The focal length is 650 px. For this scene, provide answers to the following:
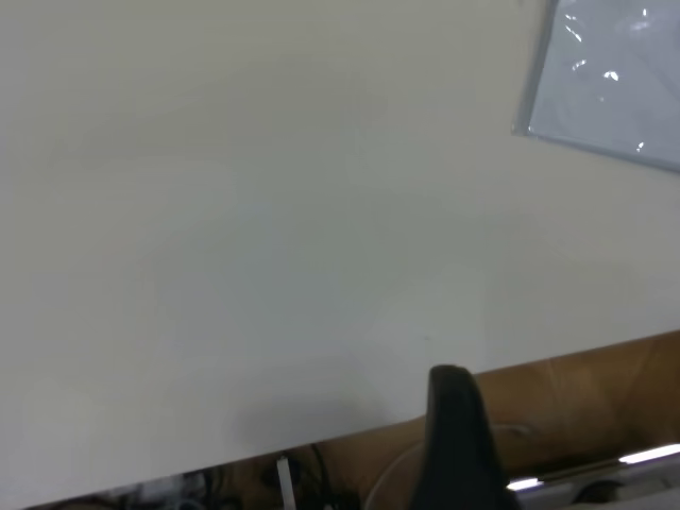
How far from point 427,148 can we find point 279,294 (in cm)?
17.9

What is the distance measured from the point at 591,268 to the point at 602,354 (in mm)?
764

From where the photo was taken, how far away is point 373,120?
1.852 ft

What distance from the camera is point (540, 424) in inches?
47.73

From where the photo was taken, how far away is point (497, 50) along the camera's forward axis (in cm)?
57.6

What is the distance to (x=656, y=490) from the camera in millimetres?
821

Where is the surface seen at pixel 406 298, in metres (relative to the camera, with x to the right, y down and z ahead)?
(0.049, 0.029, 0.541)

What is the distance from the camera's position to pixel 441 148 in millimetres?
562

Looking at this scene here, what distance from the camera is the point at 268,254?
0.544 metres

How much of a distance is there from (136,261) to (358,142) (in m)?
0.212

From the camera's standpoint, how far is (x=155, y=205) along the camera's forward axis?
54.8 cm

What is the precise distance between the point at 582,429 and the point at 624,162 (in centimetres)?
78.5

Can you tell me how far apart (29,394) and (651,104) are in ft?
1.878

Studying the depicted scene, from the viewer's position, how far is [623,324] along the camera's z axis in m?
0.541

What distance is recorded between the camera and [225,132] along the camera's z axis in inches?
22.02

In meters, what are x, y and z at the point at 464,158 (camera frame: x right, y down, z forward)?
(0.101, -0.090, 0.561)

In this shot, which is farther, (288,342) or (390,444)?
(390,444)

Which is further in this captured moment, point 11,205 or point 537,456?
point 537,456

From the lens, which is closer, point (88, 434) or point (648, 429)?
point (88, 434)

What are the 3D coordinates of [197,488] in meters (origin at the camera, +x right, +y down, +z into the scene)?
(-0.265, 0.399, 1.159)

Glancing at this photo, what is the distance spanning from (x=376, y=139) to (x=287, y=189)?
0.291 feet
